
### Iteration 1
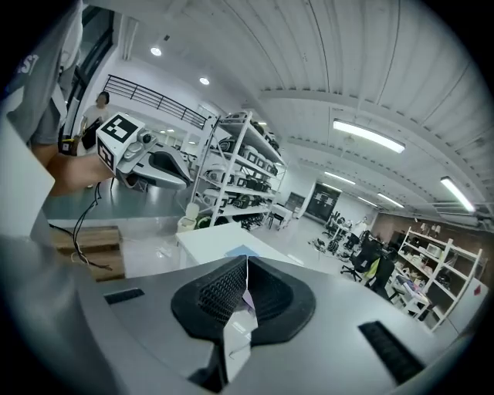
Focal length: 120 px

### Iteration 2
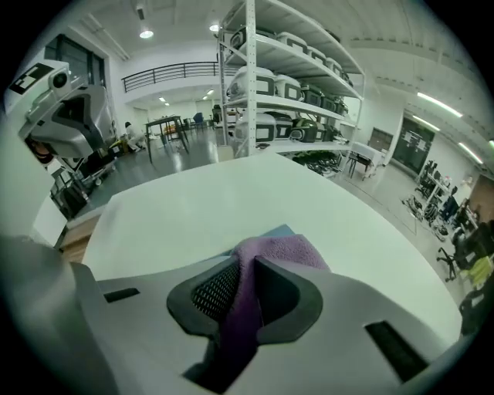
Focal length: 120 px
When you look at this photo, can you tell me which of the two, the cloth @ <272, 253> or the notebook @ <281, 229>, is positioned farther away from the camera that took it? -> The notebook
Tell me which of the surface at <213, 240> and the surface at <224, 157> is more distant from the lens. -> The surface at <224, 157>
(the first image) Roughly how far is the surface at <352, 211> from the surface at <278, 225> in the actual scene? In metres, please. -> Approx. 4.30m
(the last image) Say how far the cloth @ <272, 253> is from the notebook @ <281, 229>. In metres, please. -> Approx. 0.05m
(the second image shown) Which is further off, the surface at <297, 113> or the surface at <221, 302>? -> The surface at <297, 113>
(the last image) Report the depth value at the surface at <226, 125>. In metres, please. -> Approx. 1.12m
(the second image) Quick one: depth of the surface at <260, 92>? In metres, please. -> Approx. 0.67m
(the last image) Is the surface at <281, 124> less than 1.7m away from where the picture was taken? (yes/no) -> Yes
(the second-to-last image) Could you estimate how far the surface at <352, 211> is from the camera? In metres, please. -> Approx. 4.70m
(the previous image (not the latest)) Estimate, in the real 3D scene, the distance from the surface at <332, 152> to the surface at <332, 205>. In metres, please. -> Approx. 3.78m
